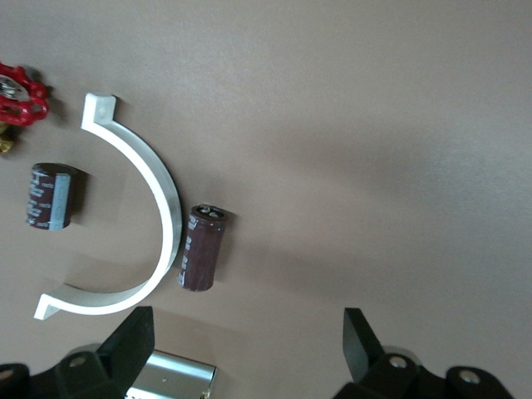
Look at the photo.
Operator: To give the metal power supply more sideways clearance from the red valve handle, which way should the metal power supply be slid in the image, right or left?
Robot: right
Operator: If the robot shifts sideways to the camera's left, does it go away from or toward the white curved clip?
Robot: toward
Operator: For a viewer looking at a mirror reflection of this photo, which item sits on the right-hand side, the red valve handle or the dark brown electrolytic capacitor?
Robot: the red valve handle
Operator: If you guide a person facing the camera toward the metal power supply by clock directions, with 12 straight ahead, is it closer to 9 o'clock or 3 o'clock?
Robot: 3 o'clock
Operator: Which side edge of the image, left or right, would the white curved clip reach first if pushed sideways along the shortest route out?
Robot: left
